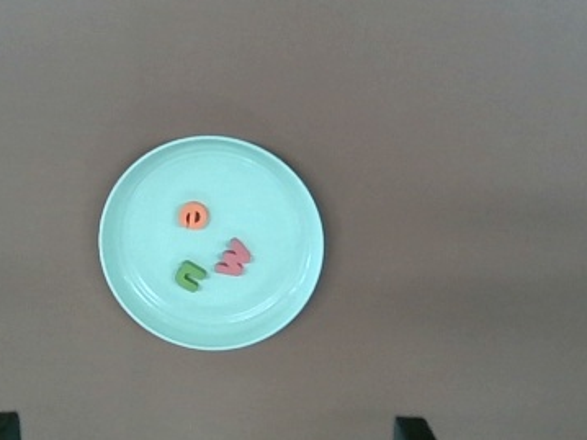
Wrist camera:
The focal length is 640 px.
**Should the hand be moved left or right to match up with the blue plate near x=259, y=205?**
right

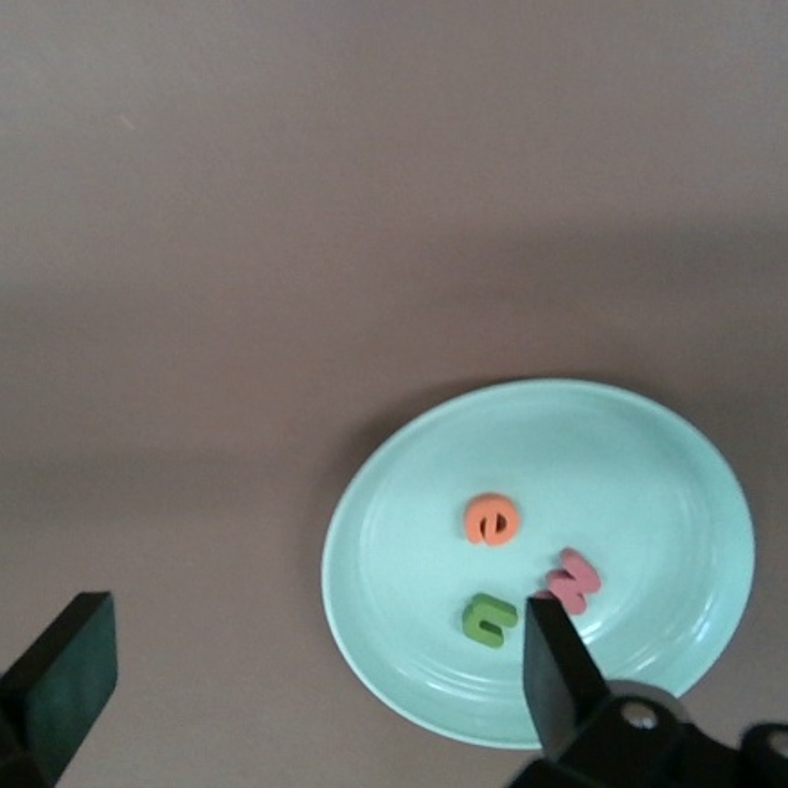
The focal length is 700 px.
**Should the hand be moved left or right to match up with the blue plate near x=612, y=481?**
right

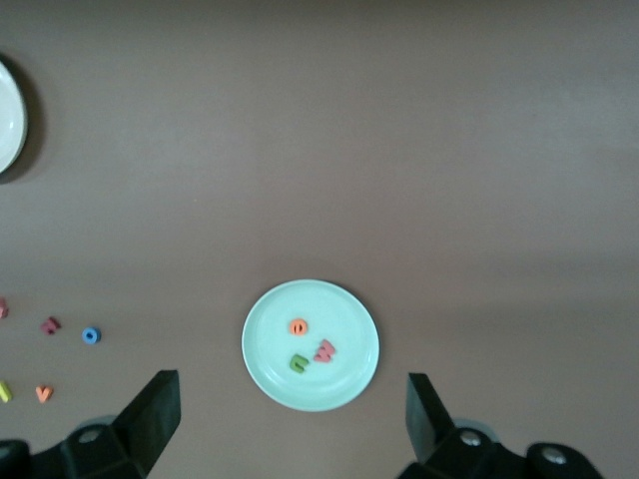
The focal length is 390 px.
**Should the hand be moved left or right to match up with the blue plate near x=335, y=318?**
right

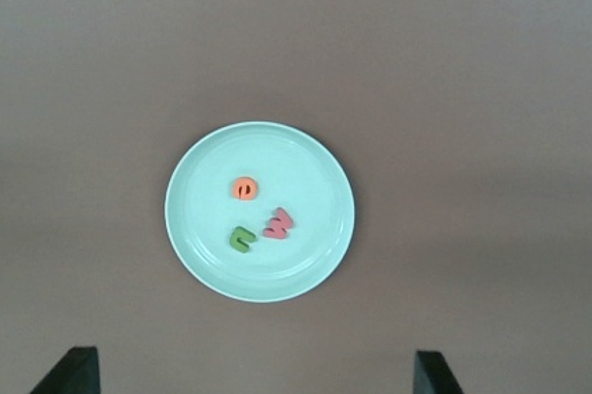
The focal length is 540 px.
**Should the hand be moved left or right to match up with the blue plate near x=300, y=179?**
right

